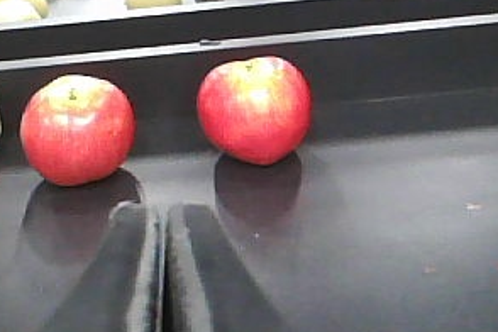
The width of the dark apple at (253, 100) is 9.6 cm.
